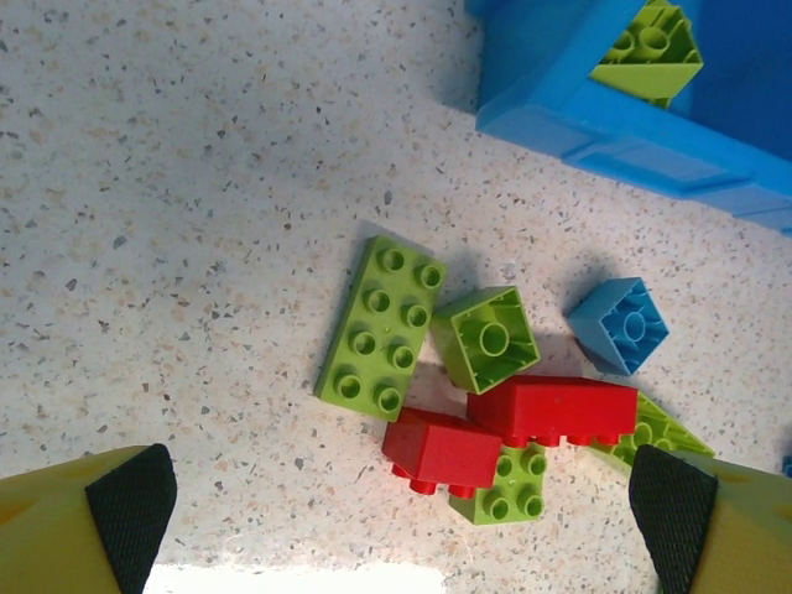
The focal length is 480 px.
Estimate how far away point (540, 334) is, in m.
0.219
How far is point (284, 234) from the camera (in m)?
0.173
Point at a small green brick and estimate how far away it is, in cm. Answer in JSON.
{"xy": [373, 355], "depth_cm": 17.6}
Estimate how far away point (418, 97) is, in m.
0.195
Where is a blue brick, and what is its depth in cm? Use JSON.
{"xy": [616, 324], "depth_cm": 21.1}
